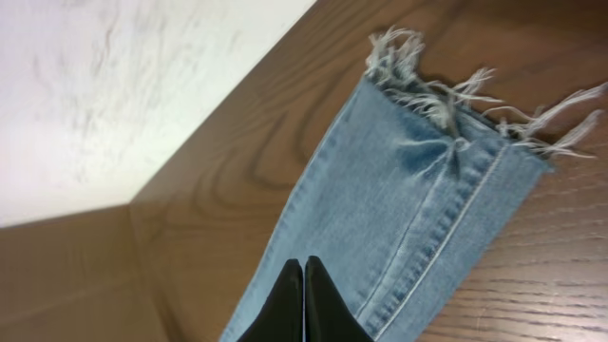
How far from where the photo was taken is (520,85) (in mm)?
155

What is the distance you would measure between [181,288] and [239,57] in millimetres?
522

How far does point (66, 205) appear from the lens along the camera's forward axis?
753 mm

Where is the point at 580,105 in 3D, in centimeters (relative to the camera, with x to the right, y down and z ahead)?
(12.7, -2.9, 13.9)

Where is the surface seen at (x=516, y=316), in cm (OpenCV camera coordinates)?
(12.1, 8.3, 17.1)

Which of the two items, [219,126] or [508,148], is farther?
[219,126]

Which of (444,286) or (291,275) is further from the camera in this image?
(444,286)

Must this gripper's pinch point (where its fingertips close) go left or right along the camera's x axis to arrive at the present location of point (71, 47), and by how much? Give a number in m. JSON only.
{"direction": "left", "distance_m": 0.168}

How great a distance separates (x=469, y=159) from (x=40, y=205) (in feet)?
2.797

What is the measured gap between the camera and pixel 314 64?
0.260 m

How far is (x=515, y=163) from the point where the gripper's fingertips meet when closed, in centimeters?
13.7

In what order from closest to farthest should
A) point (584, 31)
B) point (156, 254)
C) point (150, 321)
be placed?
1. point (584, 31)
2. point (156, 254)
3. point (150, 321)

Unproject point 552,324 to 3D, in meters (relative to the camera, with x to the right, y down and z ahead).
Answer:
(0.131, 0.081, 0.160)

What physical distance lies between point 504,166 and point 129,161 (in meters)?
0.566

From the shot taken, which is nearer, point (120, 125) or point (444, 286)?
point (444, 286)

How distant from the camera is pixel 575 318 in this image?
15.2cm

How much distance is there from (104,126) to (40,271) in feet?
2.106

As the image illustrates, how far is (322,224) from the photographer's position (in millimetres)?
282

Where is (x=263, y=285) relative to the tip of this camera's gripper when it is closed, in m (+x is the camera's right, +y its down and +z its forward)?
(-0.046, 0.108, 0.286)

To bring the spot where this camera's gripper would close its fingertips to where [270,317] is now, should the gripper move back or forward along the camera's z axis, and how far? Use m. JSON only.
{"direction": "back", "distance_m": 0.034}

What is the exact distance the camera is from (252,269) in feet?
1.299

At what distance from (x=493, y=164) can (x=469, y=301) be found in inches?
3.43

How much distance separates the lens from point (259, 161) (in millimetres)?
346

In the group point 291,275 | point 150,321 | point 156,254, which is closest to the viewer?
point 291,275

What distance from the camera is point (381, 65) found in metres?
0.213

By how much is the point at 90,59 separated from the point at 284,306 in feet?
0.878

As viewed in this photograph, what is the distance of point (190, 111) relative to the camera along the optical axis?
0.398 meters
